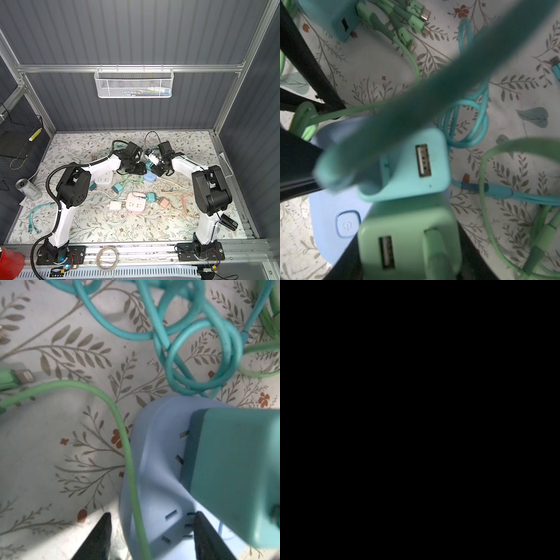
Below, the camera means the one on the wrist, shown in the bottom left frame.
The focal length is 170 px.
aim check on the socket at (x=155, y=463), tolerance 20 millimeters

No.

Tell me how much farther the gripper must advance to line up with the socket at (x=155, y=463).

0.8 centimeters.

